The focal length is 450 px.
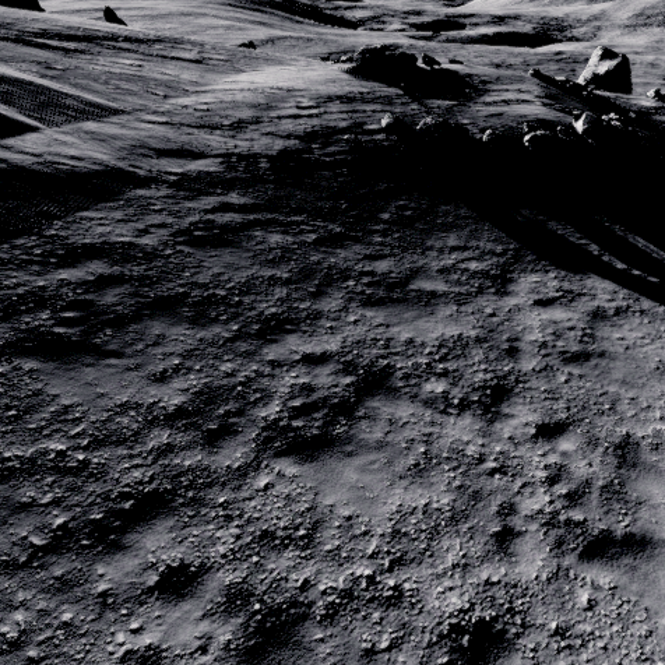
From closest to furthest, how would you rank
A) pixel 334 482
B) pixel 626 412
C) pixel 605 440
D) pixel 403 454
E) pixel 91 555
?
pixel 91 555, pixel 334 482, pixel 403 454, pixel 605 440, pixel 626 412

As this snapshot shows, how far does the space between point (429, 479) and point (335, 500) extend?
140 cm

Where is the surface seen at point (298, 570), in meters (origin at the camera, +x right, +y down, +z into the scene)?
(-0.39, 2.74, 4.98)

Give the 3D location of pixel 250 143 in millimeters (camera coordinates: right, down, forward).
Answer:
(-2779, -6437, 15802)

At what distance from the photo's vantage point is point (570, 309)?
10158 mm

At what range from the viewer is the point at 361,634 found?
452 cm

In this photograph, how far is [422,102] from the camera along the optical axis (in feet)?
61.4

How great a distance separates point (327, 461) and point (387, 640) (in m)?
2.31

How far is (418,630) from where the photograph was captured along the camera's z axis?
461 centimetres

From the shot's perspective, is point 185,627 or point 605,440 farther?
point 605,440

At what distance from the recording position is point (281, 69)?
75.8 feet

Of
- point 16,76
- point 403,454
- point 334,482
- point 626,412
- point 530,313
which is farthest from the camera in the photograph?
point 16,76

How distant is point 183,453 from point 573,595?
5.17 meters

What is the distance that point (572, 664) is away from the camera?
4.49 metres

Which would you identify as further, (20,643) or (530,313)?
(530,313)

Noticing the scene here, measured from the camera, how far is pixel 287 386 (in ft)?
24.1

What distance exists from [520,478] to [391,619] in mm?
2881

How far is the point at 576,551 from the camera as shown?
5512 millimetres

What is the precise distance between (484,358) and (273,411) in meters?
4.22

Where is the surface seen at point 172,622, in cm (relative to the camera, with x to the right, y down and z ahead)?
(-162, 296, 442)

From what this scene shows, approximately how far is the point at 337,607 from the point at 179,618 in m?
1.64

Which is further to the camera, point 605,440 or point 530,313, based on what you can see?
point 530,313

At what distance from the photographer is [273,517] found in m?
5.46
